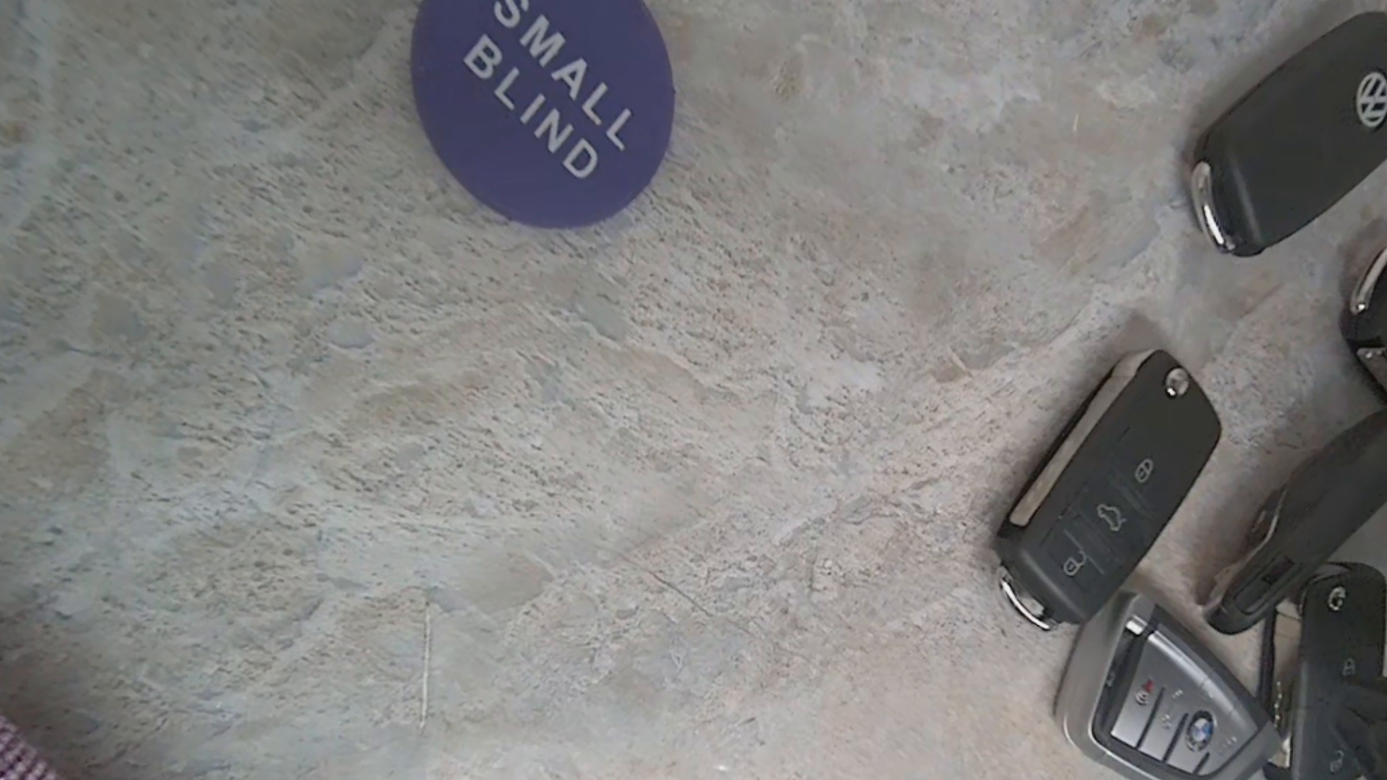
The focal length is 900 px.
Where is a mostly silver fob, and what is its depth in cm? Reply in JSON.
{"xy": [1162, 713], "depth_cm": 23.6}
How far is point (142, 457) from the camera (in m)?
0.154
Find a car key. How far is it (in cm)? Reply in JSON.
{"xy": [1118, 472], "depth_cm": 21.4}
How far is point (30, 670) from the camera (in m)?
0.154
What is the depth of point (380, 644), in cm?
17.3
